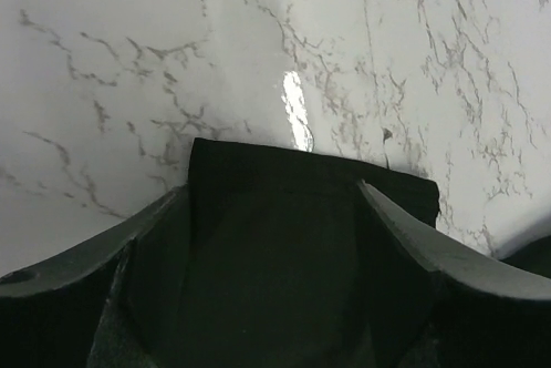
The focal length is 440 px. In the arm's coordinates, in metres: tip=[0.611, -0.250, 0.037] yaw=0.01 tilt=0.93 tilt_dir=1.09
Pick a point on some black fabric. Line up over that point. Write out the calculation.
Black fabric: pixel (273, 328)
Where the gripper would land: (248, 185)
Gap right in the picture: about 0.012 m
Gap up in the picture: about -0.061 m
Picture right, in the arm's axes = (cos(yaw), sin(yaw)) = (cos(0.01), sin(0.01)) = (1.000, 0.010)
Picture up, in the arm's axes = (-sin(yaw), cos(yaw)) = (-0.010, 1.000)
Move = gap right * picture right + gap up * picture up = 0.012 * (1.000, 0.010) + (-0.061) * (-0.010, 1.000) = (0.013, -0.061) m
Goal = tip + move = (0.611, -0.250) + (0.013, -0.061) = (0.624, -0.311) m
Distance to move = sqrt(0.013^2 + (-0.061)^2) = 0.062 m
Lined up already (within 0.02 m)? 0.062 >= 0.02, so no
